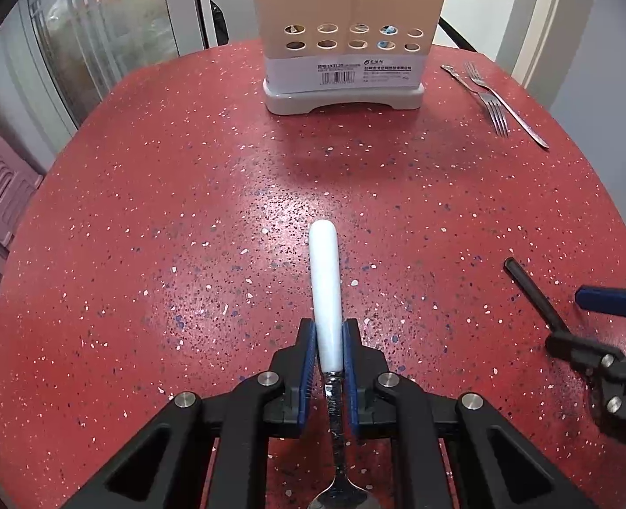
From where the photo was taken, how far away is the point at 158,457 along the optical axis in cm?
4.9

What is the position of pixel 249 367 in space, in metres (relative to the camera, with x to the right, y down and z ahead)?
(-0.031, 0.054, 0.121)

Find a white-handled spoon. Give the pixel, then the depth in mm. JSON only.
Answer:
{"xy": [324, 282], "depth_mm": 122}

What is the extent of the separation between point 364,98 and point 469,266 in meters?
0.167

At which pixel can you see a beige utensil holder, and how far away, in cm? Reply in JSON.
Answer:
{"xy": [344, 46], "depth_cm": 16.4}

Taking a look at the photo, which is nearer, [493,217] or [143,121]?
[493,217]

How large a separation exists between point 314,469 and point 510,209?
0.688 feet

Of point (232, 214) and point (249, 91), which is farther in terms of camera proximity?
point (249, 91)

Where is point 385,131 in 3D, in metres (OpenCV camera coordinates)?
(0.059, -0.103, 0.204)

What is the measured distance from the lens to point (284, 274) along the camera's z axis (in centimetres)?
14.4

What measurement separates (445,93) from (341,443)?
0.341 meters

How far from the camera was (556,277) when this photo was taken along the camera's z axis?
132 millimetres

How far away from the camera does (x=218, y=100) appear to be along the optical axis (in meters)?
0.247

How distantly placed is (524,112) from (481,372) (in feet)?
1.152

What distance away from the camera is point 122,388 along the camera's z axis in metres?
0.112

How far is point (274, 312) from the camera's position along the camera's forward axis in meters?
0.134

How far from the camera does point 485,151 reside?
0.636 feet

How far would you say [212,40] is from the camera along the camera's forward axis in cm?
42.9

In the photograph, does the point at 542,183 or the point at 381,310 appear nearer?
the point at 381,310
